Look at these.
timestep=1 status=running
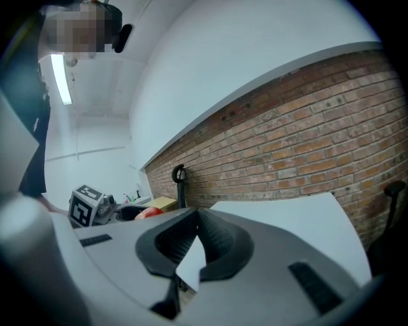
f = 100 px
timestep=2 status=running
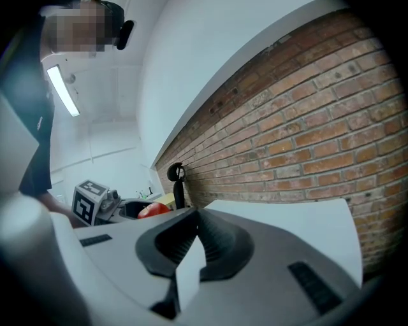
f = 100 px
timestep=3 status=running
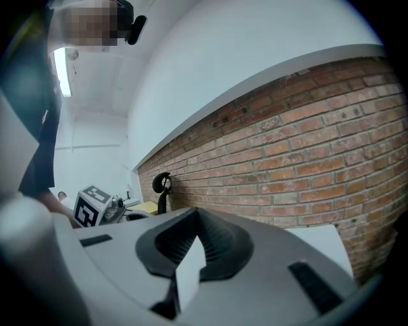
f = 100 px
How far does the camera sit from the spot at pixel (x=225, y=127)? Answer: 20.3 inches
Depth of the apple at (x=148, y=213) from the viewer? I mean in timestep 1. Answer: 7.3 inches
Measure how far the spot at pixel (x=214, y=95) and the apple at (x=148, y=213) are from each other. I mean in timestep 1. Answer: 25.1 inches
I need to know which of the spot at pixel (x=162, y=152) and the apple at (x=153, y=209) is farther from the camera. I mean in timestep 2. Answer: The spot at pixel (x=162, y=152)
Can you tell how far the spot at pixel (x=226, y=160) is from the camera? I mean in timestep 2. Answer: 23.4 inches
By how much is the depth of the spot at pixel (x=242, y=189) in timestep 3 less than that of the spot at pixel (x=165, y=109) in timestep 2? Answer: 11.4 inches
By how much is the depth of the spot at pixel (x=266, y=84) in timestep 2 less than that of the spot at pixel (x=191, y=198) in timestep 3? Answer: 17.9 inches
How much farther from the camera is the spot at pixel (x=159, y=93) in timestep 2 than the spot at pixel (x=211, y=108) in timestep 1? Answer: 9.3 inches
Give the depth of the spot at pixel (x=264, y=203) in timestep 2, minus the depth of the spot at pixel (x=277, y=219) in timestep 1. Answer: 4.1 inches
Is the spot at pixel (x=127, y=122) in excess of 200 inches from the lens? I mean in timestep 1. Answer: Nope
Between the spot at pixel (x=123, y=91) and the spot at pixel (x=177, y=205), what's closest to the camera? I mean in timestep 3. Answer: The spot at pixel (x=177, y=205)
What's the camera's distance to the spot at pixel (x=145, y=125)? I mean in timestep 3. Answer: 39.2 inches
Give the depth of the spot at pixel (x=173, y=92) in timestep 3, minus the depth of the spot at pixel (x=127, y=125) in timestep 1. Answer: -58.9 inches
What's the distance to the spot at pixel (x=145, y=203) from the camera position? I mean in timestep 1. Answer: 67.1 inches
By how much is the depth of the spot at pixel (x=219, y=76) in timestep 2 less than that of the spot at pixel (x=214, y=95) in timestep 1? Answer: 6.0 inches
